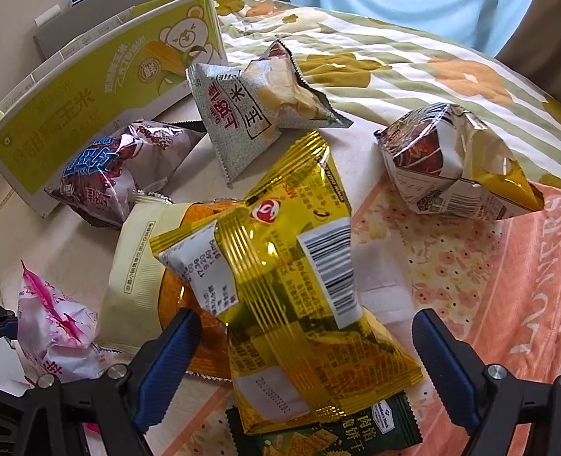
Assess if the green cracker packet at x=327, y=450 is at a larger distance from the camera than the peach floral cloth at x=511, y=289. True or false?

False.

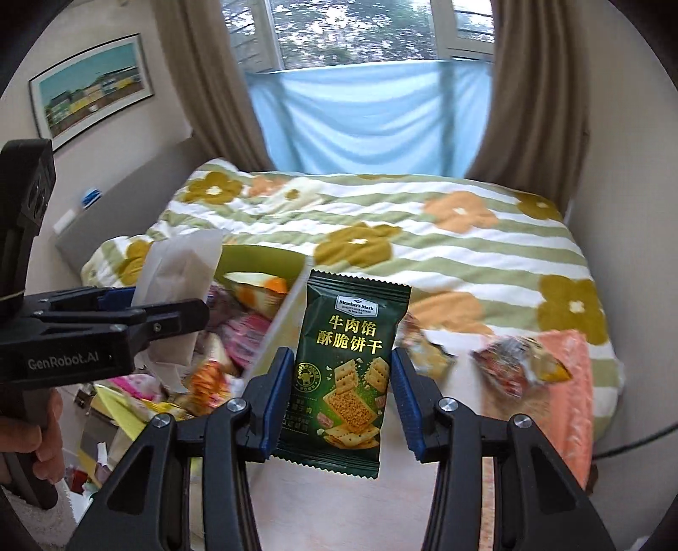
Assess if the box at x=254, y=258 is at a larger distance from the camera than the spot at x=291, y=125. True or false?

False.

